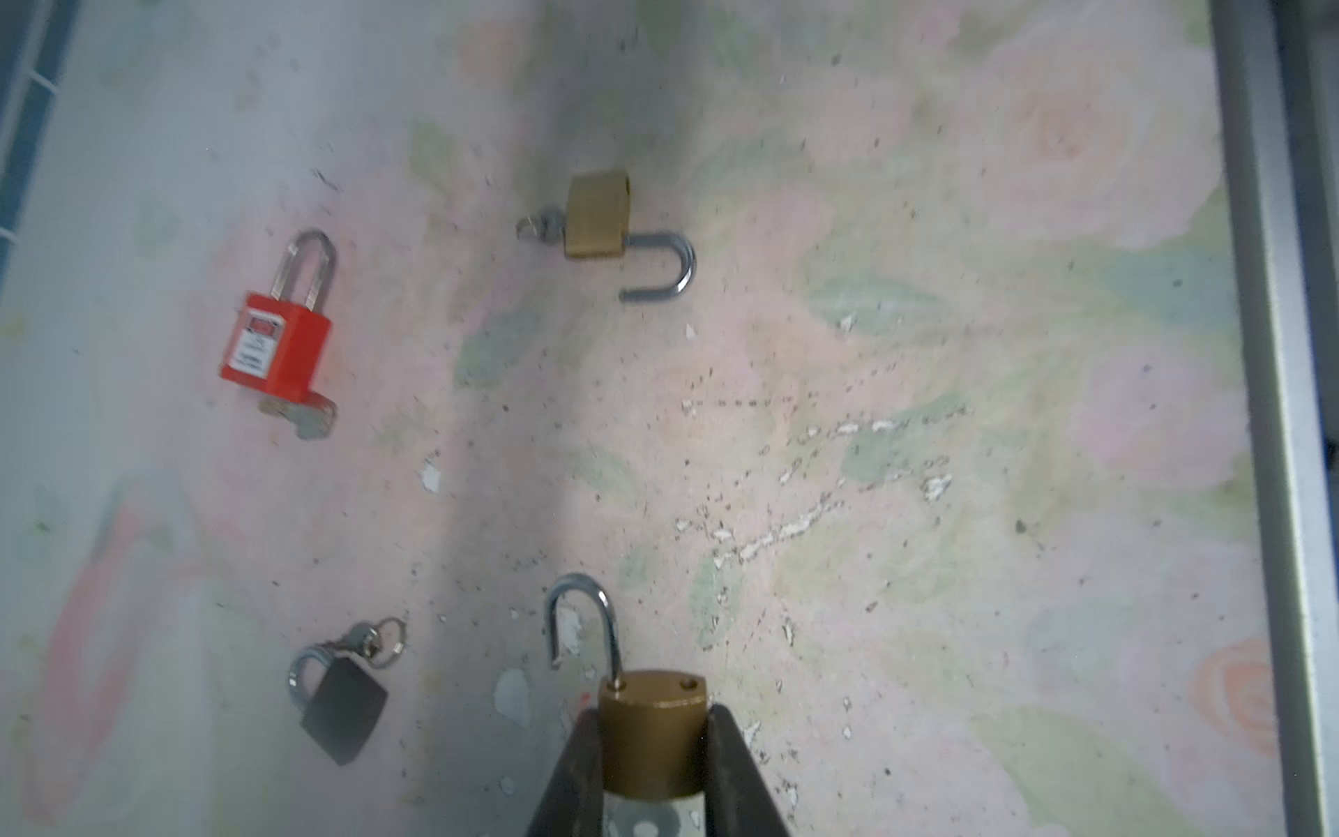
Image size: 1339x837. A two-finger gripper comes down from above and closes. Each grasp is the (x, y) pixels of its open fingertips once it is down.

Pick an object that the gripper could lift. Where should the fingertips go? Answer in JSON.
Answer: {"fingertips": [[317, 672], [389, 744]]}

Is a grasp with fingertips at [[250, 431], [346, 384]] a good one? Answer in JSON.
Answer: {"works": false, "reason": "slips"}

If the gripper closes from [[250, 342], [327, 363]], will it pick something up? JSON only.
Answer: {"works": true}

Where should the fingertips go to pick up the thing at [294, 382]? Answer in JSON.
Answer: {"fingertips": [[275, 432], [308, 281]]}

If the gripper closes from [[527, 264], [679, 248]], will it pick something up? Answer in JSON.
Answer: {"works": false, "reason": "slips"}

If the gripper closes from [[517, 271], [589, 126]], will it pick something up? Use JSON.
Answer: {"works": false, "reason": "misses"}

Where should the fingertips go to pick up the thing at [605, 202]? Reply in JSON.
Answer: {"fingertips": [[554, 223], [653, 218]]}

